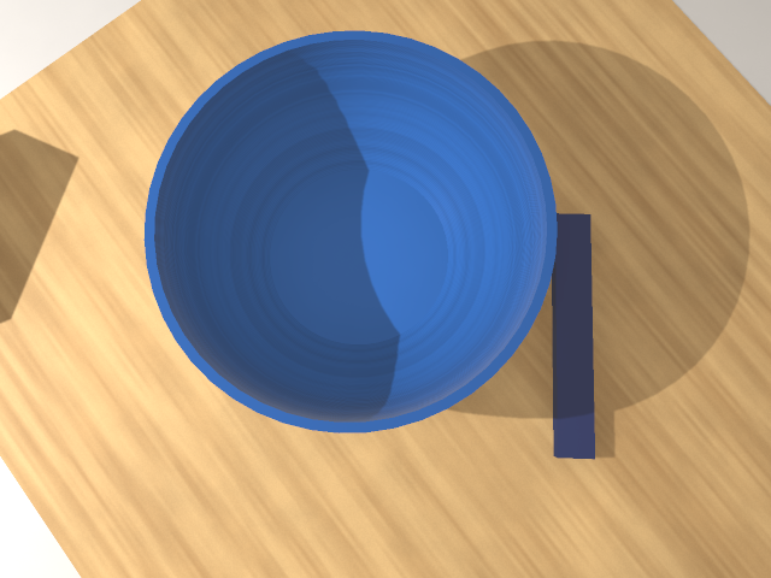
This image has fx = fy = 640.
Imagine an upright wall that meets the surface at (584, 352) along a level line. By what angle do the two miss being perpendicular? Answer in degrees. Around 0°
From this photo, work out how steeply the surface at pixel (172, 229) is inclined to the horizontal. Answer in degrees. Around 80°
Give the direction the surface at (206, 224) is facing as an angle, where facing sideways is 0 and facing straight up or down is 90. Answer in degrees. Around 29°
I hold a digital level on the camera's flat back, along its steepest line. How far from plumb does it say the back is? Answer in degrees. Around 81°
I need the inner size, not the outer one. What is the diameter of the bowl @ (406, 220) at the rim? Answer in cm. Around 16.3 centimetres
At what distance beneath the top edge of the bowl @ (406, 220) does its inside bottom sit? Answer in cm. Around 6.9 centimetres
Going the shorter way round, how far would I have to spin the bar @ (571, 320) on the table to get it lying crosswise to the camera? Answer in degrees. Around 88°
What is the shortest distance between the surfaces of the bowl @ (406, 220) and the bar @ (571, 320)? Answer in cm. Around 3.3 centimetres
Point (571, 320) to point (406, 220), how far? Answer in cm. Around 9.8 centimetres
